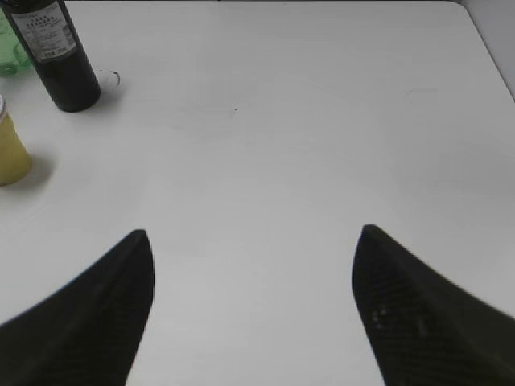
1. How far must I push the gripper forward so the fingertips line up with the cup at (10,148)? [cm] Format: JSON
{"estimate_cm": 28.6}
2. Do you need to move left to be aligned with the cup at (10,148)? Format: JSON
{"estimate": true}
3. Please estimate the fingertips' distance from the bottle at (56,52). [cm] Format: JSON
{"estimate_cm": 41.4}
